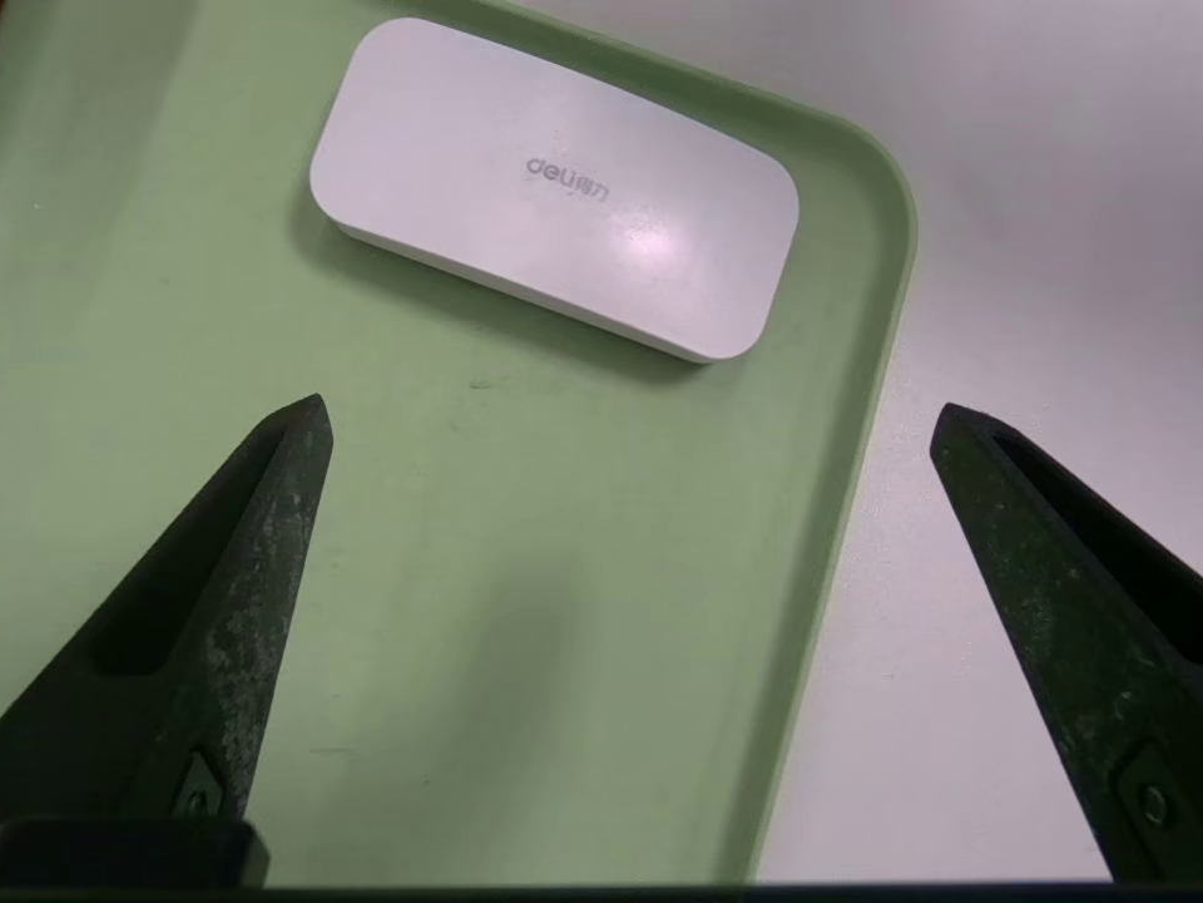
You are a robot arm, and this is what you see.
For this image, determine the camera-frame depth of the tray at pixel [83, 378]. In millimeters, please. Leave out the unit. 230
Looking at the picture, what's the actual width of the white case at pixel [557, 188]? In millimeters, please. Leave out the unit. 64
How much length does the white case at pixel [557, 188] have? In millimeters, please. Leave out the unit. 131
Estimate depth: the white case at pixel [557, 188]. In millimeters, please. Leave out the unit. 214
